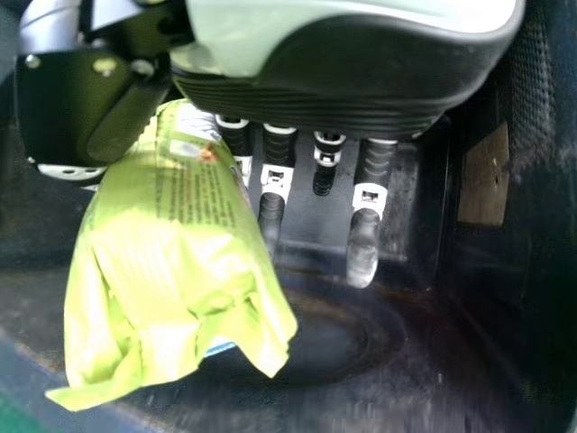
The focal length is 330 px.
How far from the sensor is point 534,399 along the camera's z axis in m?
0.080

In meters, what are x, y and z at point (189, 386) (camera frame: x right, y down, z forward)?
(-0.043, 0.075, 0.111)

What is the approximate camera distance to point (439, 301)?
26.8cm

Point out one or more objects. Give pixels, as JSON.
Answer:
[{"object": "biscuit packet", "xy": [171, 262]}]

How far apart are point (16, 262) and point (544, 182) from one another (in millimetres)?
314

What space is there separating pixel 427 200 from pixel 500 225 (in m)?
0.188

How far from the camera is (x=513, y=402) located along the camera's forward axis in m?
0.091

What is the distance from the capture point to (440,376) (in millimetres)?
135

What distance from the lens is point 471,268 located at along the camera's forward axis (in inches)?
7.94

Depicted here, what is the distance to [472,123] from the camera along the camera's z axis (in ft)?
0.747

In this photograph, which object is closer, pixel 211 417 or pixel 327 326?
pixel 211 417

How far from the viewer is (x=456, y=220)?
261 millimetres

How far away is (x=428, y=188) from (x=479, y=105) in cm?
14.2

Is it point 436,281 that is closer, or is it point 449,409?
point 449,409

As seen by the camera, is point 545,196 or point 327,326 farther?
point 327,326

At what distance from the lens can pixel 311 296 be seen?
11.66 inches

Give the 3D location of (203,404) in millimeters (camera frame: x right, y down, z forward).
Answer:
(-35, 75, 101)

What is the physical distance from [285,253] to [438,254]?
0.568ft
